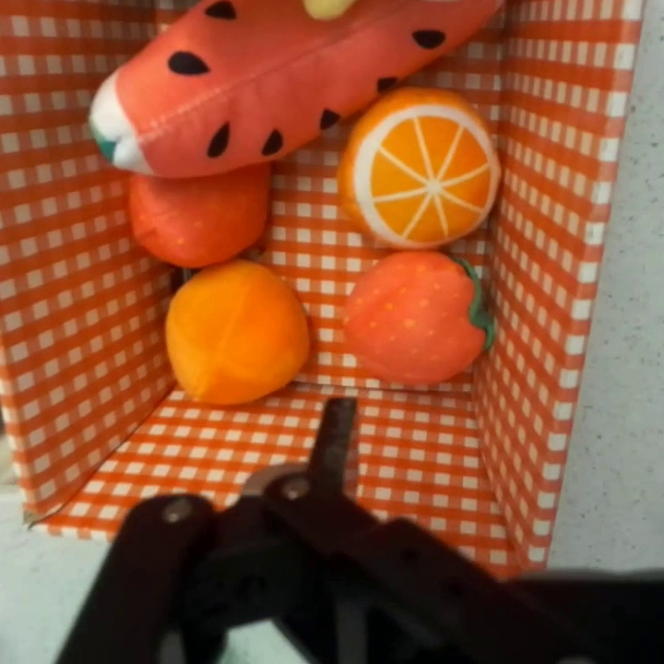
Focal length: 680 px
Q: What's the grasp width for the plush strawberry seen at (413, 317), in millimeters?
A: 54
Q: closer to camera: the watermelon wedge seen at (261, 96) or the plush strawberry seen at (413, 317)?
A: watermelon wedge
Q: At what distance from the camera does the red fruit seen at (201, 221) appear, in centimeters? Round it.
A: 24
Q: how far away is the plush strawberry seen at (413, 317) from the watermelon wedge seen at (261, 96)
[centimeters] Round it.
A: 9
